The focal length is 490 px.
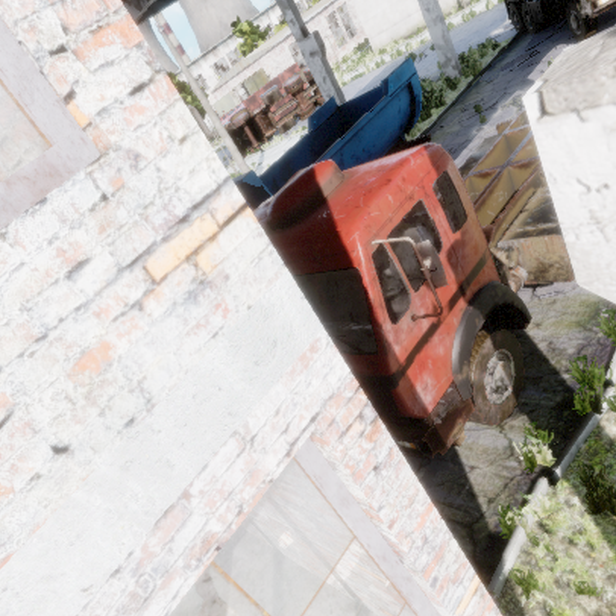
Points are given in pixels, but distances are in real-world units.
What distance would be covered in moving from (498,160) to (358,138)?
326 centimetres

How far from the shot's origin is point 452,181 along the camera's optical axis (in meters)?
5.76

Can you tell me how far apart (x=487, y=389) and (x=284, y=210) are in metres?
3.45

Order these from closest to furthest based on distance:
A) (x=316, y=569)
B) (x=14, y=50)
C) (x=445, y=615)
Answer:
(x=14, y=50)
(x=445, y=615)
(x=316, y=569)

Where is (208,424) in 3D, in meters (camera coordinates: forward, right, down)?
(1.68, -0.36, 0.42)

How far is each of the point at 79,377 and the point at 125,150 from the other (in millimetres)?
710

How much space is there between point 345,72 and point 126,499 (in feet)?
155

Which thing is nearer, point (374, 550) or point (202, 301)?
point (202, 301)

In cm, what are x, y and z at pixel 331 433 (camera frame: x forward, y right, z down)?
(209, 9, 55)

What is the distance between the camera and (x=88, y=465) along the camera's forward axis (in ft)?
4.57

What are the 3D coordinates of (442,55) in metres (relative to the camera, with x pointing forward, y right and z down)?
(22.82, 5.37, -10.40)

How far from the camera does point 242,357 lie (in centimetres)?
178

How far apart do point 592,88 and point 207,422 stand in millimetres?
1467

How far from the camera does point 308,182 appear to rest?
19.4 feet

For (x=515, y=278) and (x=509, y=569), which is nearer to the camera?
(x=509, y=569)

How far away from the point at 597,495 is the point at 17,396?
18.6 feet

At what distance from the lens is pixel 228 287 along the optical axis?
175 centimetres

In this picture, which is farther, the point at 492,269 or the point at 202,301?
the point at 492,269

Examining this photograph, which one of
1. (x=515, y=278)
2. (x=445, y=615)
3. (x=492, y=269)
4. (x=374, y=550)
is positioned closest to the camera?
(x=374, y=550)

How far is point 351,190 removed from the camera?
5623 millimetres

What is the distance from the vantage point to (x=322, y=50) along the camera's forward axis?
1749cm

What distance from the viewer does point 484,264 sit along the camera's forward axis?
620 centimetres

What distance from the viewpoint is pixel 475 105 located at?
1785 cm
